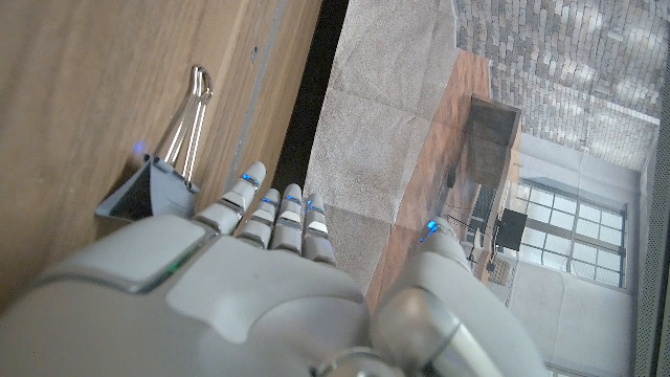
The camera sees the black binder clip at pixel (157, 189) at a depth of 11 cm.
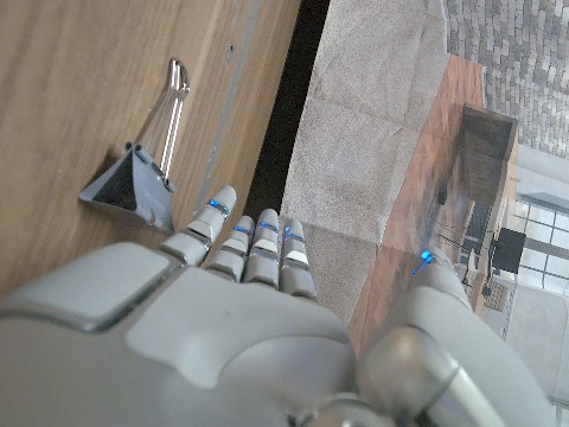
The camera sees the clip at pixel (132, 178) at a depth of 13 cm.
